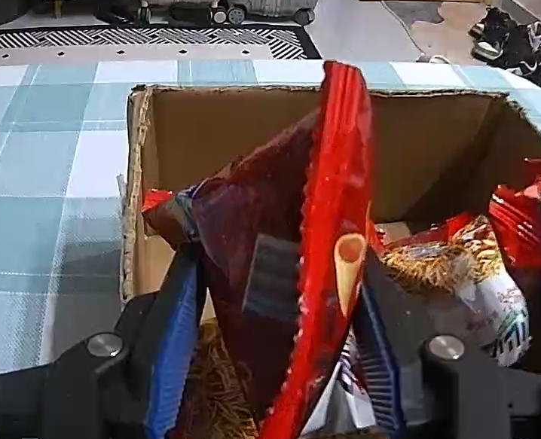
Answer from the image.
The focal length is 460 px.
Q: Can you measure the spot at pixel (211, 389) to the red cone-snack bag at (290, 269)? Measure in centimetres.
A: 8.2 cm
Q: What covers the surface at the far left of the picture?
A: A blue and white checked cloth
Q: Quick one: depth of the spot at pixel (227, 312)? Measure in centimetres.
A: 10.8 cm
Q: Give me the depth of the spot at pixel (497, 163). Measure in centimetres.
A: 29.6 cm
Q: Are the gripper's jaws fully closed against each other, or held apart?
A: Held apart
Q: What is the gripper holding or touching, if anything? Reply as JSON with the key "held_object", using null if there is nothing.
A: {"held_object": "red snack bag"}
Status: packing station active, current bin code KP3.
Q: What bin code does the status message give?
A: KP3
